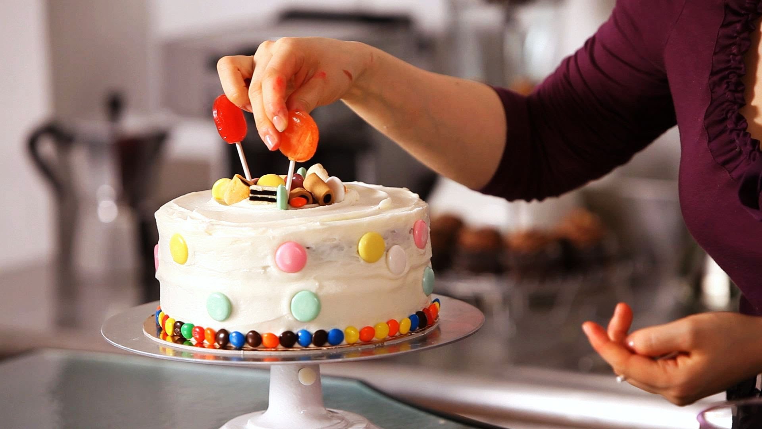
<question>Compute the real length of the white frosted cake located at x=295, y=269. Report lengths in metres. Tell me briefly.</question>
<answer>About 0.217 m, I think.</answer>
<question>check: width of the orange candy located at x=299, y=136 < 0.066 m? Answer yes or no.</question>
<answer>Yes</answer>
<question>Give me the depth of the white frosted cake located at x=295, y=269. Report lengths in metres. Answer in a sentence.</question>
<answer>It's roughly 1.100 m from the lens.</answer>
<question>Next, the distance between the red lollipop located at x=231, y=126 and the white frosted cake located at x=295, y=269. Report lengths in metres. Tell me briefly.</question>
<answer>Looks like 0.149 m.</answer>
